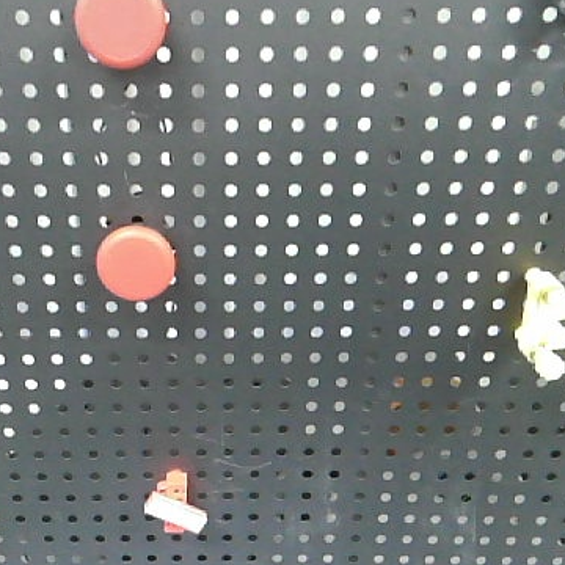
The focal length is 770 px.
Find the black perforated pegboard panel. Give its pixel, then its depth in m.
(341, 336), 0.418 m
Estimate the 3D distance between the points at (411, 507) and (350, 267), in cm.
16.2
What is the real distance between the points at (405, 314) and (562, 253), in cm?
8.5
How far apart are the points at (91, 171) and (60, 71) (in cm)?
4.8
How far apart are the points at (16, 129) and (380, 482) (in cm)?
28.3
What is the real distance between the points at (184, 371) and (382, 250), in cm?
12.5
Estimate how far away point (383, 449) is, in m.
0.451
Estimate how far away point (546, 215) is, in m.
0.390
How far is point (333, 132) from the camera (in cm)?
36.9
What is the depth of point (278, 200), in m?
0.384
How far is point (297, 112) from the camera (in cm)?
36.6
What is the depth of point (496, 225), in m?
0.393
